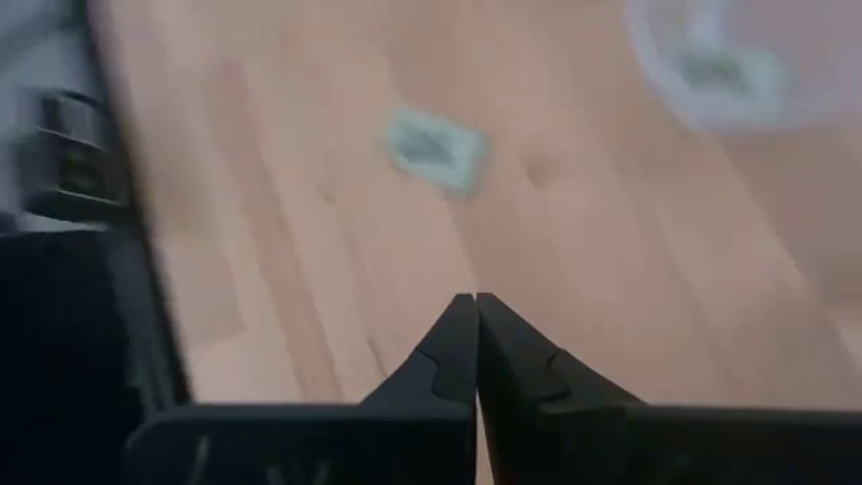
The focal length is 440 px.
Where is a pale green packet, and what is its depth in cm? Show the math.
Position in the image: (438, 148)
Edges: (386, 132), (479, 166)
Apparent size = √((479 - 386)² + (166 - 132)²) = 99 px
Real size ≈ 6.1 cm
Distance from the camera = focal length · real size / apparent size = 440 · 6.1 / 99 = 27.1 cm
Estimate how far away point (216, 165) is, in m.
0.294
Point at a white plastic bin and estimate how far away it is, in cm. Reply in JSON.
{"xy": [749, 61], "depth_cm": 22.5}
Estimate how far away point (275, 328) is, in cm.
26.5
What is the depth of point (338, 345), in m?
0.254
